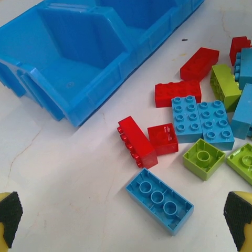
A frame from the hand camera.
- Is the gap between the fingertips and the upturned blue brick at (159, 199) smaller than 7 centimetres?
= no
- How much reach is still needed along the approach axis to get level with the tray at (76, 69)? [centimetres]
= 36.4
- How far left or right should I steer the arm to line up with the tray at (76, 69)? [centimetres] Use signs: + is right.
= -9.0
